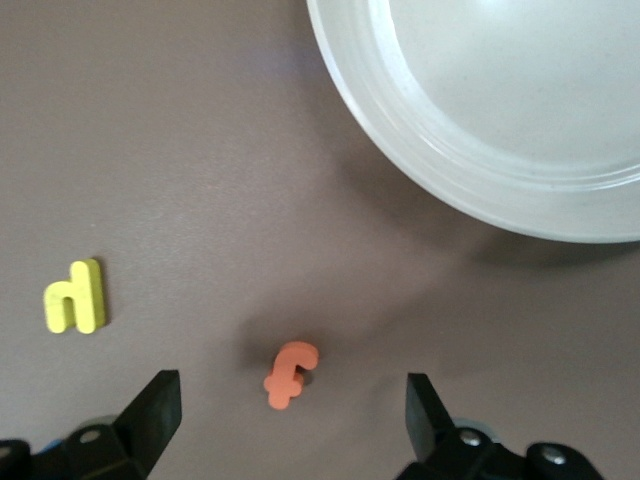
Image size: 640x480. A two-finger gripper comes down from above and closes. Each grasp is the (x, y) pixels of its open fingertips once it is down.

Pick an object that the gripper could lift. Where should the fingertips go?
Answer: [[33, 294], [124, 295]]

